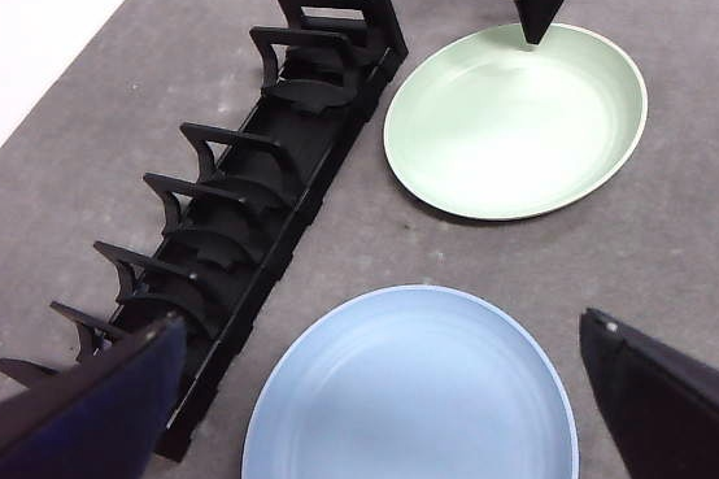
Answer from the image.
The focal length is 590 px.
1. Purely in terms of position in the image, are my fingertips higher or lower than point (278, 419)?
Higher.
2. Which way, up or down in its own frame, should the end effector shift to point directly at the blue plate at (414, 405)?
Down.
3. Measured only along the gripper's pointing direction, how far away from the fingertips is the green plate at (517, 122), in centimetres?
35.5 cm.
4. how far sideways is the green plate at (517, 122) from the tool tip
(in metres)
0.107 m to the right.
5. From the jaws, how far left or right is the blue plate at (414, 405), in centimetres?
1.9 cm to the right.
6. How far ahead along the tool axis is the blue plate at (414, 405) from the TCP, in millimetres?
190 mm.
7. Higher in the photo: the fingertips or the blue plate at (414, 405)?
The fingertips.
